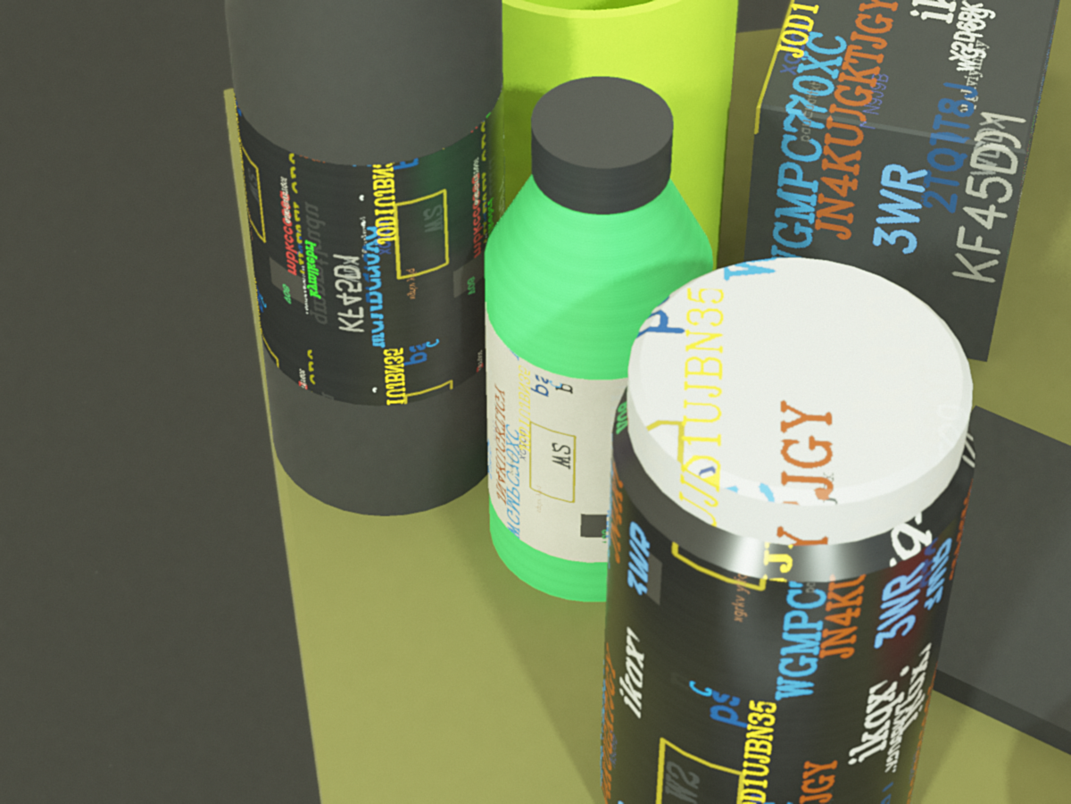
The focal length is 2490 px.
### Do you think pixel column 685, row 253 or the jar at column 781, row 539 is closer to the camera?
jar at column 781, row 539

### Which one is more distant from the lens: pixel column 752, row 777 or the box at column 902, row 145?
box at column 902, row 145

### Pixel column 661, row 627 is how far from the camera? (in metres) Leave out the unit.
0.482

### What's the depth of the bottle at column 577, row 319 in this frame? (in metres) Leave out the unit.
0.534

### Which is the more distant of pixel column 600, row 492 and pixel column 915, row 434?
pixel column 600, row 492

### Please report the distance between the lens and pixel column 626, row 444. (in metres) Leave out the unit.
0.475

